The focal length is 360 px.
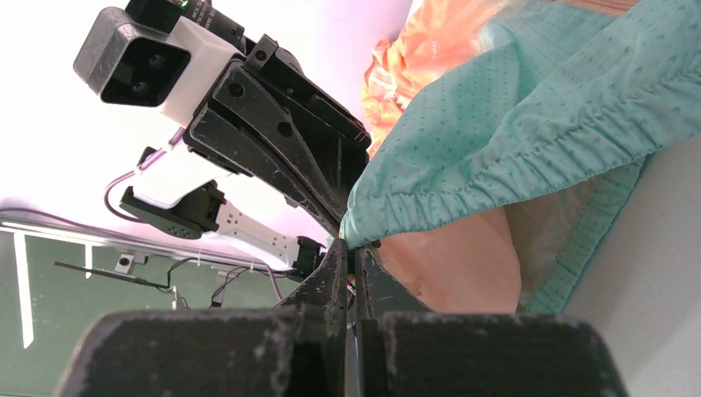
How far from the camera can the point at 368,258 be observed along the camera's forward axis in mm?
112

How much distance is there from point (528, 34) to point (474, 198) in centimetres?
18.5

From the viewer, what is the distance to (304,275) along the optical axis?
71.5cm

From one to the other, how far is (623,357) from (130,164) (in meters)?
1.039

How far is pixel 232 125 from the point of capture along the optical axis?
19.9cm

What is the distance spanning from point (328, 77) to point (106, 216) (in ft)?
2.355

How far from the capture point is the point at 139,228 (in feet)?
3.274

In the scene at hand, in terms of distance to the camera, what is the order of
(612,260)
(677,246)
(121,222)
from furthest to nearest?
(121,222) → (612,260) → (677,246)

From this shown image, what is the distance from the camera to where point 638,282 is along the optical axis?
179mm

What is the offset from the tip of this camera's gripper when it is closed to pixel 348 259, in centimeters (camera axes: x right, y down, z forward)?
(-0.1, 0.2, -3.5)

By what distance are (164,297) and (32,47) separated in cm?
72.2

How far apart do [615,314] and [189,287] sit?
44.12 inches

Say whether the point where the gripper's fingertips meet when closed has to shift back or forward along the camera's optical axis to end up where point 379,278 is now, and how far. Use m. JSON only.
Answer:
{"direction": "back", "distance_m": 0.055}

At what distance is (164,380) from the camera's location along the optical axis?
29mm

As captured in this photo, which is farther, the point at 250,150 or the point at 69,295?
the point at 69,295

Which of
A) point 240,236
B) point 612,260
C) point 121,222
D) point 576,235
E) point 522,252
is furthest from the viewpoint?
point 121,222

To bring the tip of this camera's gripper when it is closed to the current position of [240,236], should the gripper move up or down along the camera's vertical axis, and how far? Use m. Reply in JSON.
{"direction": "down", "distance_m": 0.045}

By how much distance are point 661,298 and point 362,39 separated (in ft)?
2.704

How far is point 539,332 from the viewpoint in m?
0.032

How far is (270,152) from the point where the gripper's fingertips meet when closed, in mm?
84

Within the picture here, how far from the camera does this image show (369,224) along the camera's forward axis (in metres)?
0.149

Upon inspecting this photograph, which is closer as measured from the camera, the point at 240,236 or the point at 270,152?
the point at 270,152

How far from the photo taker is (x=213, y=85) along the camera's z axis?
0.205 metres

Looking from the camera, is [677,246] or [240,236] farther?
[240,236]

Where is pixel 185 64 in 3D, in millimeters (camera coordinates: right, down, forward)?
(-94, -75, 198)

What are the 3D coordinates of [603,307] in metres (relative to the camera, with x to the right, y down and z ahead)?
(0.138, 0.060, 0.195)

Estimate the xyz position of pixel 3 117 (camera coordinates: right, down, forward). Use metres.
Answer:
(-0.828, -0.194, 0.834)
